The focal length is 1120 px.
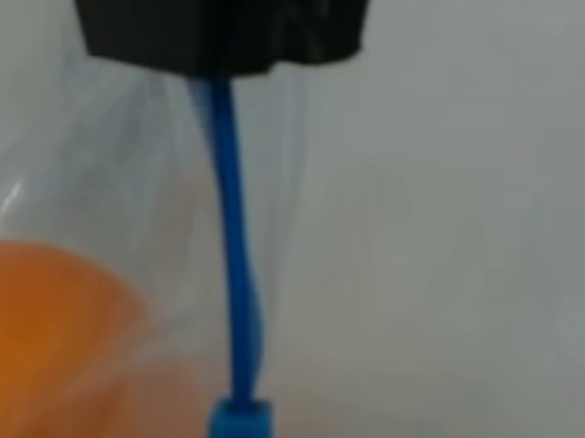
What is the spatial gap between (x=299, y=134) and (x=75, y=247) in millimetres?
74

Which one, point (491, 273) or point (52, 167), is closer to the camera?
point (491, 273)

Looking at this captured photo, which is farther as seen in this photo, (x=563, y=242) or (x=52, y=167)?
(x=52, y=167)

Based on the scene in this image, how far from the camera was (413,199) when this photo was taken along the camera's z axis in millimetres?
244

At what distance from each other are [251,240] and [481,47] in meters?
0.07

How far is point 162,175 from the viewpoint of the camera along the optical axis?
29.1cm

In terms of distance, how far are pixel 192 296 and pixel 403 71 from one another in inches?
2.87

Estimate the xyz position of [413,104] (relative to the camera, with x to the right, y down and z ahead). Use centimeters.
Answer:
(2.7, -2.5, 25.2)

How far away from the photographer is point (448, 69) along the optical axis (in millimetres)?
250

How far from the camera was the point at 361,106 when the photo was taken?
0.26 meters

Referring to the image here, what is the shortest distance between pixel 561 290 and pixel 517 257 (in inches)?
0.48

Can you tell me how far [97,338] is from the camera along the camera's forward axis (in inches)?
8.78

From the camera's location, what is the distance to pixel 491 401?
0.718 feet

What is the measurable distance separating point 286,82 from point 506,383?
0.10m

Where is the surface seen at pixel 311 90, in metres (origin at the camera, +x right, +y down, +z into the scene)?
(0.004, -0.031, 0.271)

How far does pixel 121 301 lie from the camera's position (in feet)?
0.77

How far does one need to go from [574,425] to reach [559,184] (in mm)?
48

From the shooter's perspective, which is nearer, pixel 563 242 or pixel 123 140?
pixel 563 242

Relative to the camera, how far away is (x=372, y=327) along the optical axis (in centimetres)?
24.0

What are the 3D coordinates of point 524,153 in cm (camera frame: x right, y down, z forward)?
(4.7, -1.3, 23.2)

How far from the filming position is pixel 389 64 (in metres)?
0.26
